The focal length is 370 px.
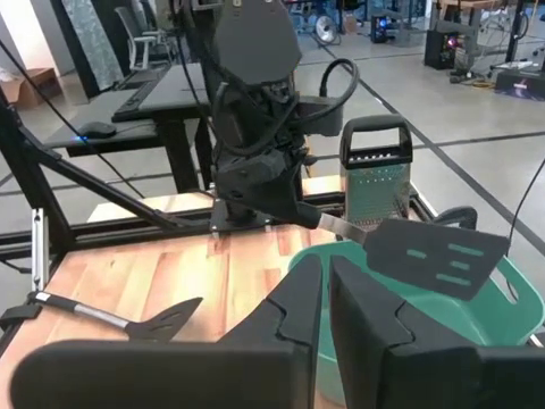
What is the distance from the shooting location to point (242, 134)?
35.9 centimetres

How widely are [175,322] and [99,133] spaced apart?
0.824m

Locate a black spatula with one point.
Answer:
[433,256]

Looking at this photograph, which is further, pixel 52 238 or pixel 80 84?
pixel 80 84

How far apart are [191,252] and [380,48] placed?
258.58 inches

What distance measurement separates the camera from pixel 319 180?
2.946 ft

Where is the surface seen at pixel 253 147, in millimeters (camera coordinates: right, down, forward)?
(-17, -53, 341)

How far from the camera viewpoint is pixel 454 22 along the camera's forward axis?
4744 millimetres

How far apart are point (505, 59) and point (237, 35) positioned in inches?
216.35

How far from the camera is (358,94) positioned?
4407 mm

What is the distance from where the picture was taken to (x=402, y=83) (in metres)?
4.619

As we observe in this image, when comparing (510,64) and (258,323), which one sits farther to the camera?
(510,64)

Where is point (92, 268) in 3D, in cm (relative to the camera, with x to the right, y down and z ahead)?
(-34.2, 12.3, 71.9)

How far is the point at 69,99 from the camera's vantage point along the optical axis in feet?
16.650

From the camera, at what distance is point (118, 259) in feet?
2.407

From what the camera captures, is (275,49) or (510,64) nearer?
(275,49)

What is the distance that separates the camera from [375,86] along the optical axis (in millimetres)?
4597

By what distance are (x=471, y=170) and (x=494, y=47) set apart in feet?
10.567
